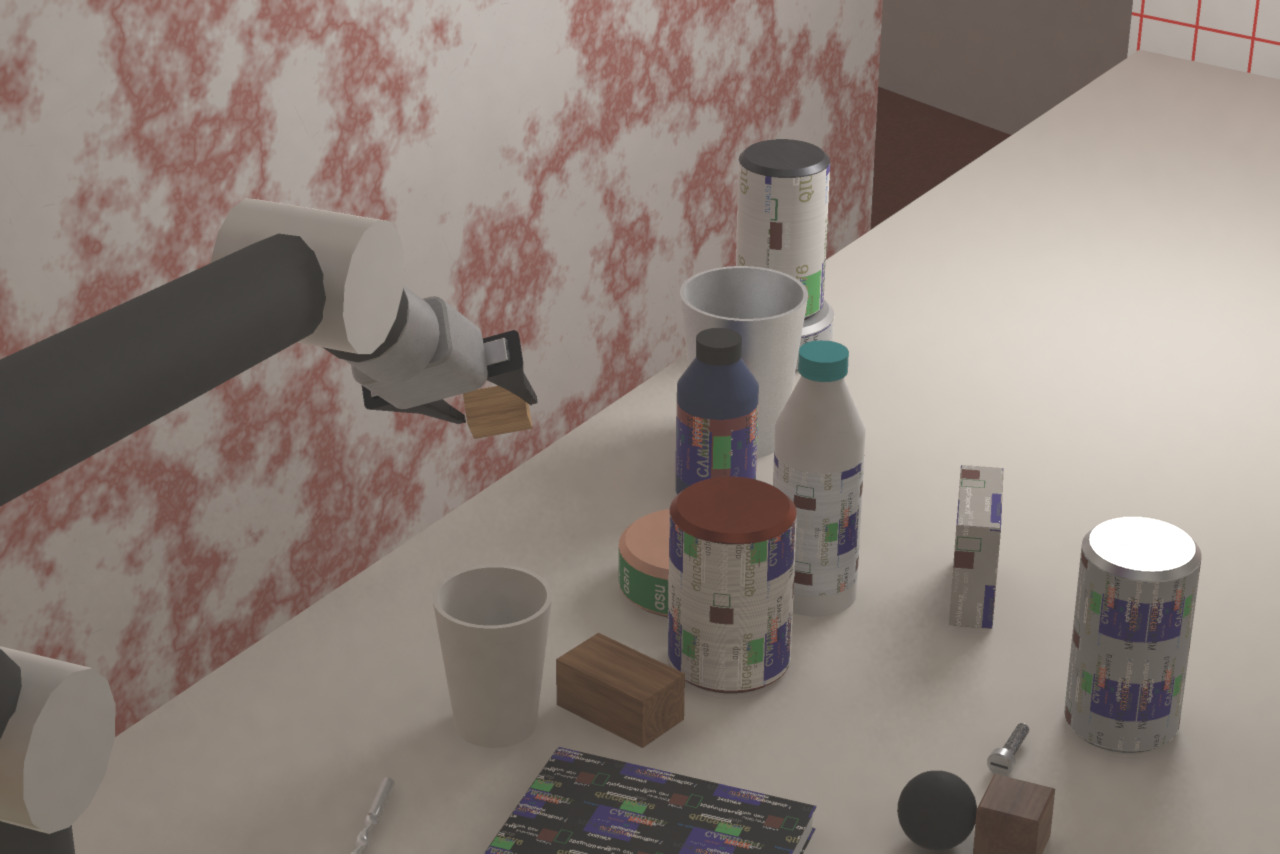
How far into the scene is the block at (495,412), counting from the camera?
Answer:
157 centimeters
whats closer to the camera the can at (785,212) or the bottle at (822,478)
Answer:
the bottle
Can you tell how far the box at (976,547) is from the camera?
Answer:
151 centimeters
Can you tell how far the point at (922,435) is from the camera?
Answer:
176 centimeters
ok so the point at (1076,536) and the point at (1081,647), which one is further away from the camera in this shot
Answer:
the point at (1076,536)
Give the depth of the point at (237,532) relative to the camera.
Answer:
197 centimeters
